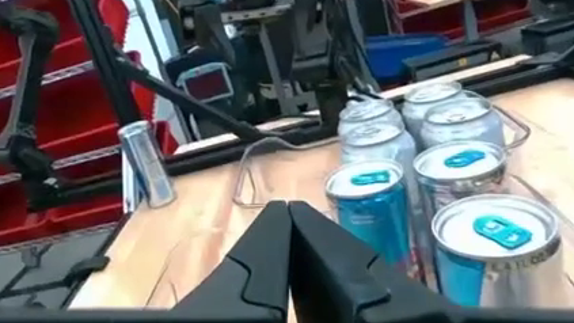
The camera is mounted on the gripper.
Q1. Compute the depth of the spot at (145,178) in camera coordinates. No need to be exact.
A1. ~69cm.

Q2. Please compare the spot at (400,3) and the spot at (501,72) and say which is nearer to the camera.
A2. The spot at (501,72).

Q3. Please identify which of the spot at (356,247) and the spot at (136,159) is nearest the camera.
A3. The spot at (356,247).

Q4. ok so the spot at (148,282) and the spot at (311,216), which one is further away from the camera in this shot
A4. The spot at (148,282).

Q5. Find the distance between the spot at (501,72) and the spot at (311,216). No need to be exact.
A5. ~80cm.

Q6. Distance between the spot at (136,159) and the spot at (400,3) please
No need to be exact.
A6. ~331cm.

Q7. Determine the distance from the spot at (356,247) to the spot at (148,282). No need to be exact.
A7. ~46cm.

